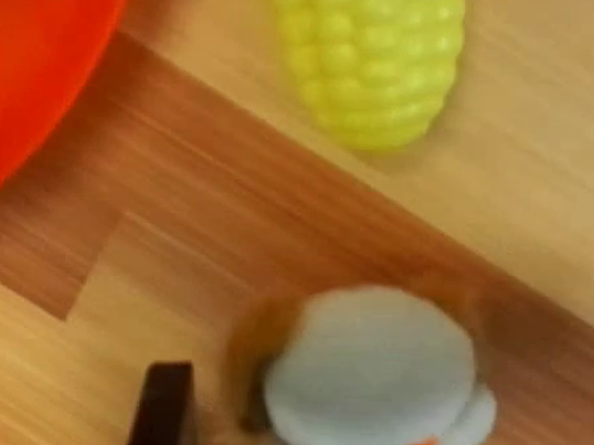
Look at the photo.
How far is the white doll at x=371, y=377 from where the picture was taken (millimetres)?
160 millimetres.
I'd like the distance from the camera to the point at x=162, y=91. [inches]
7.3 inches.
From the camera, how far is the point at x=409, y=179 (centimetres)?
18.1 centimetres.
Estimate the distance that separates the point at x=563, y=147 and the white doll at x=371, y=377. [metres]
0.054 metres.
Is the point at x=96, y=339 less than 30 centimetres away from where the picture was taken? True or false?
True.
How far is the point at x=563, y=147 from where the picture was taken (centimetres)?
17.3 centimetres.
